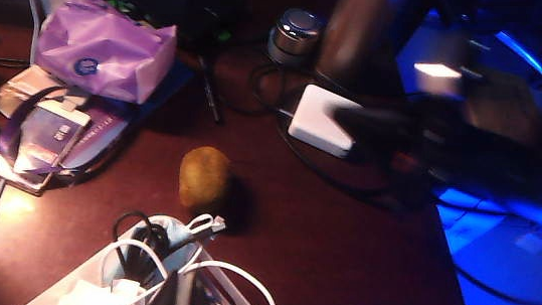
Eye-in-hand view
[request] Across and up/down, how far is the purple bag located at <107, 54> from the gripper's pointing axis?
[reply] left by 0.133 metres, down by 0.131 metres
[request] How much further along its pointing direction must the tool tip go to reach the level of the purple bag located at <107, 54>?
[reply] 0.409 metres
